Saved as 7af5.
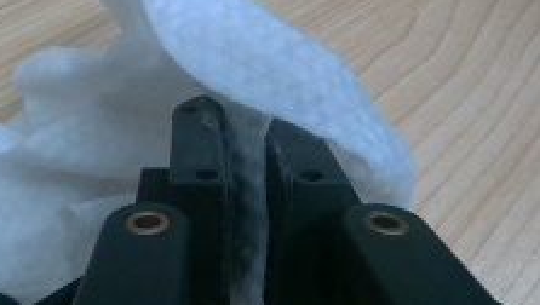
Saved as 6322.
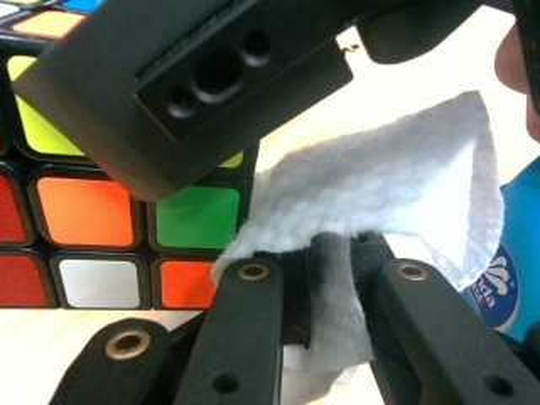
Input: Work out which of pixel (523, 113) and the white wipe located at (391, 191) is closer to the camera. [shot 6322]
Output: the white wipe located at (391, 191)
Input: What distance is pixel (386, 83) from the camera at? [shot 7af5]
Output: It's 16.3 cm away.
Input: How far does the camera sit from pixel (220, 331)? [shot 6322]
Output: About 6.4 cm from the camera.
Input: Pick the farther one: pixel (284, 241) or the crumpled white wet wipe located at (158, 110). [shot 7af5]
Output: The crumpled white wet wipe located at (158, 110) is deeper.
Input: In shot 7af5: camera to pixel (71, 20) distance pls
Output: It's roughly 14.6 cm from the lens.
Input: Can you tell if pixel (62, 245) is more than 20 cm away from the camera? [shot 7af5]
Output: No
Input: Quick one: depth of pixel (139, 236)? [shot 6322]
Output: The camera is 6.1 cm from pixel (139, 236).
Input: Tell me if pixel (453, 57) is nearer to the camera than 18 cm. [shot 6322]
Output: No
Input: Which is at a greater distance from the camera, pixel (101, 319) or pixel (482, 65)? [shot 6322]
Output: Looks like pixel (482, 65).
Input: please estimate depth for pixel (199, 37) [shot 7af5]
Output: Maybe 9.8 cm.
